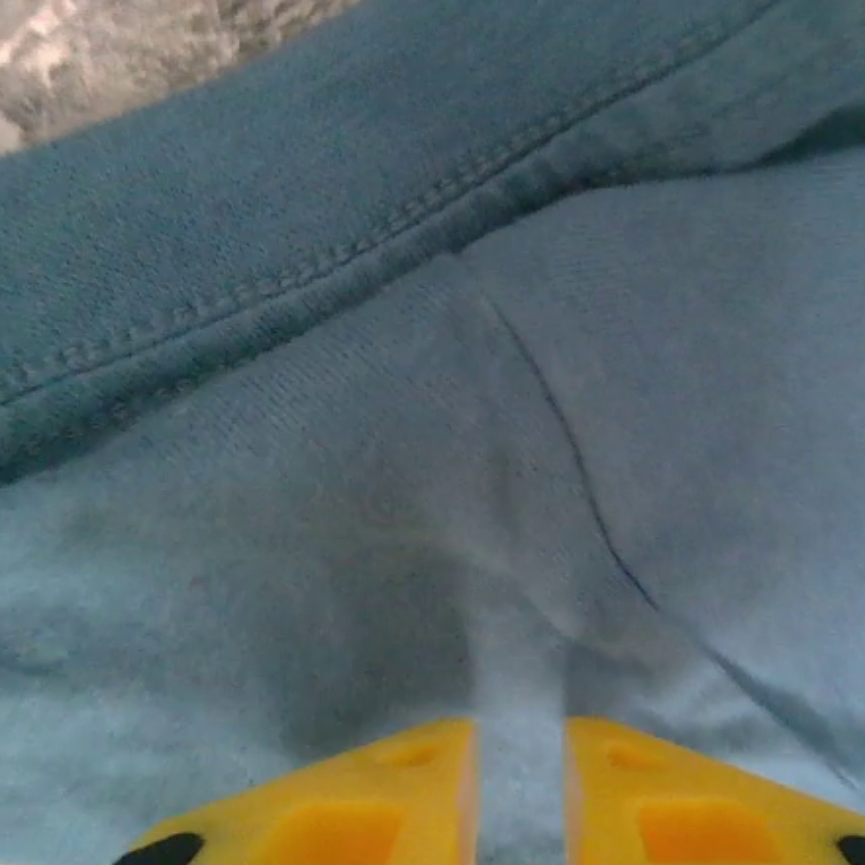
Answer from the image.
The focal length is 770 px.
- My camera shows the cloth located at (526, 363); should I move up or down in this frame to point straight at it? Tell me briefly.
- Up in the wrist-cam view.
